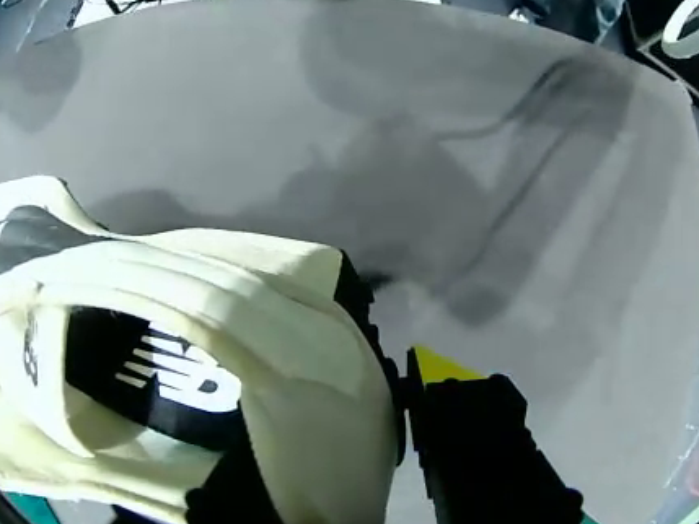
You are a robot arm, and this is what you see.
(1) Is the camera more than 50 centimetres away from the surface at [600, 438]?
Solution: No
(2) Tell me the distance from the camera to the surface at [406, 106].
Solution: Approx. 28.5 centimetres
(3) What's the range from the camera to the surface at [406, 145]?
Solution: Approx. 28.6 centimetres
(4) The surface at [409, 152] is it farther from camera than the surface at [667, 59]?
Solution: No
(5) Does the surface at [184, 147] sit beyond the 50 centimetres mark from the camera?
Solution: No
